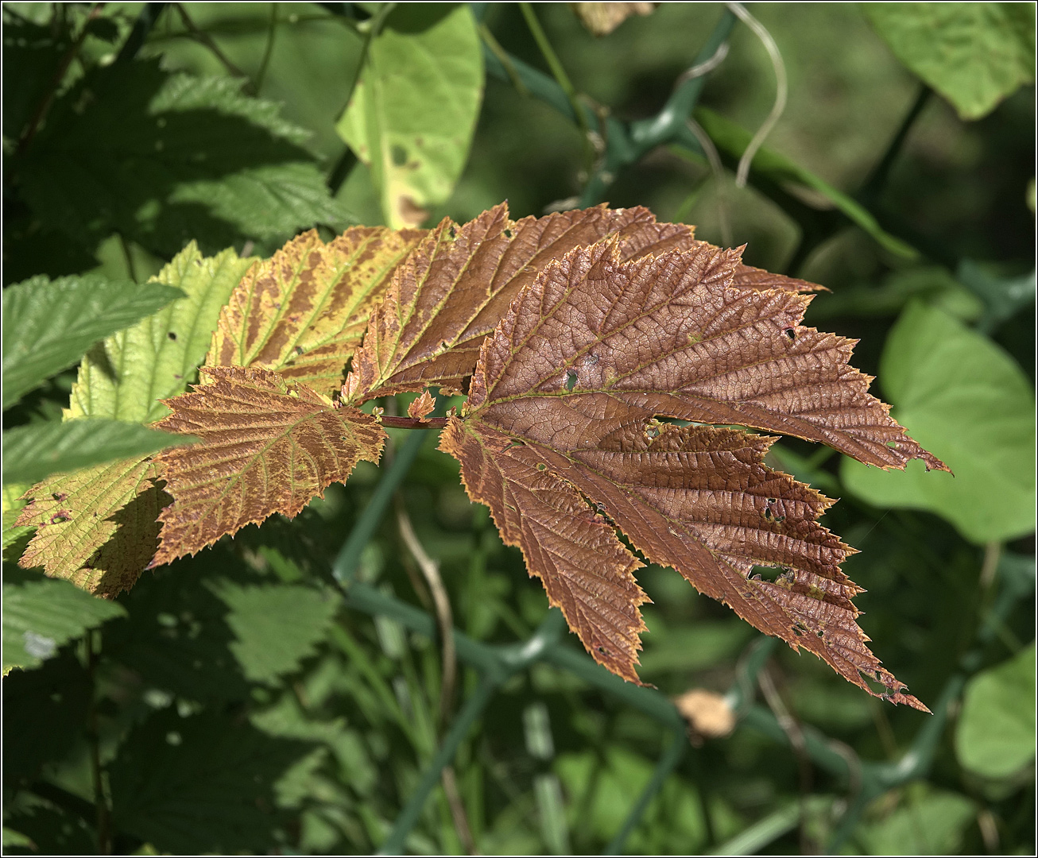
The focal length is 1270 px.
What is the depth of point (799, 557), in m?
0.170
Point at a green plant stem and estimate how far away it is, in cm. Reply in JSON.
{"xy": [95, 753], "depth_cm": 25.5}
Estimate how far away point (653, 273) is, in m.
0.176
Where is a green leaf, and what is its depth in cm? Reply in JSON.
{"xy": [170, 163], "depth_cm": 24.4}
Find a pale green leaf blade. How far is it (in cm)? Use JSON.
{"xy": [159, 343], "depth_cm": 20.3}
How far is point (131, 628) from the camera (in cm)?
25.7
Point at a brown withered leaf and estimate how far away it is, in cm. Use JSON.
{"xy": [685, 474], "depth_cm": 17.4}
